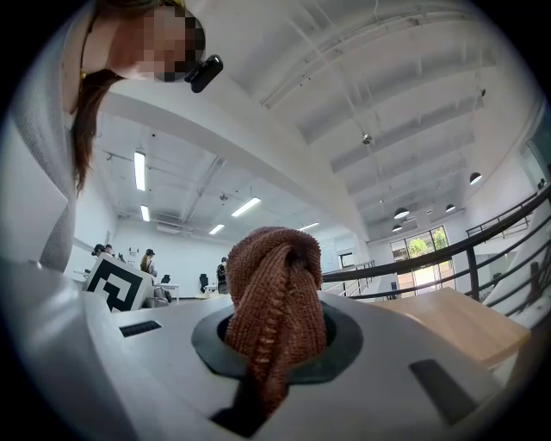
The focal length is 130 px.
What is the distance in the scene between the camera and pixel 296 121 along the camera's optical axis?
2193 mm

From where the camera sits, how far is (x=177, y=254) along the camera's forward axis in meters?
5.196

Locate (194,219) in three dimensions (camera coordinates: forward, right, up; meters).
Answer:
(5.596, -4.092, 0.184)

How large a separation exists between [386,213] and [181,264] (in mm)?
10588

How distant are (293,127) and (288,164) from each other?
47.85 inches

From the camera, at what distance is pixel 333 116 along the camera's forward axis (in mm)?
2103

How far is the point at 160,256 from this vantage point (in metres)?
4.594

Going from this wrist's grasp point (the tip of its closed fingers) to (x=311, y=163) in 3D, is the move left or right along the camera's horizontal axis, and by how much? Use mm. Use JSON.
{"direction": "right", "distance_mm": 656}

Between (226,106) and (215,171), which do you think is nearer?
(226,106)

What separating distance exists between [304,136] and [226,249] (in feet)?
21.805

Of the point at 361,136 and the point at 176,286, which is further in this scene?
the point at 176,286

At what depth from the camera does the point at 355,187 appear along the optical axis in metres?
4.355

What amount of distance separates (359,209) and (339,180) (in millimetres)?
2302

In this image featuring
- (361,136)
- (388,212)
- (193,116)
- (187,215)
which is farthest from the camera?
(388,212)

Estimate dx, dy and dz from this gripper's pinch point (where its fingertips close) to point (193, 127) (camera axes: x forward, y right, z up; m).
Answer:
(0.724, -0.717, 0.852)

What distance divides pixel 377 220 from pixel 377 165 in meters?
4.190

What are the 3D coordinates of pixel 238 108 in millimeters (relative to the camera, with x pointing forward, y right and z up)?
(1249, -506, 1392)

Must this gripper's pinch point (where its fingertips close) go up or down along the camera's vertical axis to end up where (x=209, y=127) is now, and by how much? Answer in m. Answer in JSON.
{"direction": "up", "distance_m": 0.879}

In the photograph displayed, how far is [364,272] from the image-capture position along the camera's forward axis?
976 millimetres

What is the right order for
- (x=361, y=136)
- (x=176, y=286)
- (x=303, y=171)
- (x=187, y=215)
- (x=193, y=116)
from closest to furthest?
(x=193, y=116) < (x=303, y=171) < (x=361, y=136) < (x=176, y=286) < (x=187, y=215)

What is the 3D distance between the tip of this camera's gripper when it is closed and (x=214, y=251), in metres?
7.475

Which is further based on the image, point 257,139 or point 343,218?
point 343,218

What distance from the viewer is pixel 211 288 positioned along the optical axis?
3939 millimetres

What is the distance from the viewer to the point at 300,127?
2.364 m

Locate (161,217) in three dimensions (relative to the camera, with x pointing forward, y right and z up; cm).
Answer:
(456.4, -518.1, 24.5)

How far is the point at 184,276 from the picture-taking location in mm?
5113

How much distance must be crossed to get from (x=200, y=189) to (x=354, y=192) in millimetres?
5315
